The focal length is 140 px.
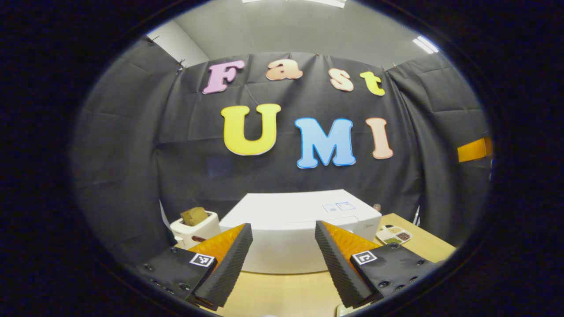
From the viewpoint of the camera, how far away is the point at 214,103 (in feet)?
2.447

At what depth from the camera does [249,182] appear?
28.51 inches

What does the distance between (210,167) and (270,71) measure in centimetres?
81.5

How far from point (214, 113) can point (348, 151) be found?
83.5cm

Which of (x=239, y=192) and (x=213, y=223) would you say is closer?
(x=213, y=223)

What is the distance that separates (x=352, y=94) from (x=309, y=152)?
588mm

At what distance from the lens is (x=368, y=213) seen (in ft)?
1.005

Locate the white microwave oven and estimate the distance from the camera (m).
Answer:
(304, 224), 0.302 m

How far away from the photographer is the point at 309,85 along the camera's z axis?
0.787 m

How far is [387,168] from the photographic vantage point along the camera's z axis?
2.435ft

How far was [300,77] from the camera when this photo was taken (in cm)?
79.1

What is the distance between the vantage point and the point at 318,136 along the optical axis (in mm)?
759

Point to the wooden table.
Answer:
(282, 292)

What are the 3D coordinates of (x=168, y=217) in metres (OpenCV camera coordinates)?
(-0.761, 0.435, 0.649)

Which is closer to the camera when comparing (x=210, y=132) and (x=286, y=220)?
(x=286, y=220)

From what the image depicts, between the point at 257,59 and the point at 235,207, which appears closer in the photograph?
the point at 235,207

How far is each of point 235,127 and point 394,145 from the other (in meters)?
1.064

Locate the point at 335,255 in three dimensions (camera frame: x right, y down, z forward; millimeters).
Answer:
(39, 78, 75)

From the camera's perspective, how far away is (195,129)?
2.335 ft
